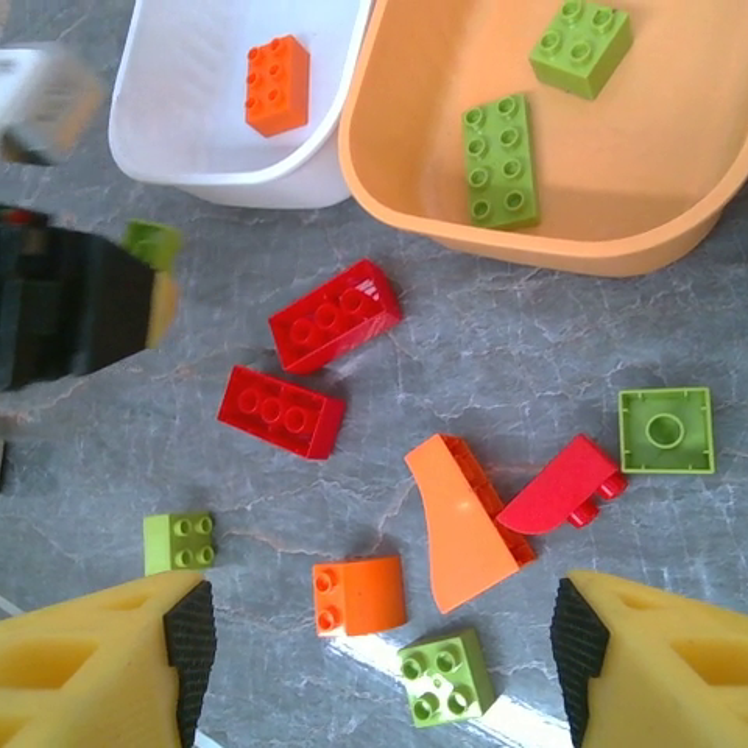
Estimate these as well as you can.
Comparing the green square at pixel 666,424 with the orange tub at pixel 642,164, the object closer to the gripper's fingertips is the green square.
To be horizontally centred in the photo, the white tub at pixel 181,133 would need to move right.
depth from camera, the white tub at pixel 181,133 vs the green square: farther
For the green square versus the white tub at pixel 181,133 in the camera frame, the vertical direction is down.
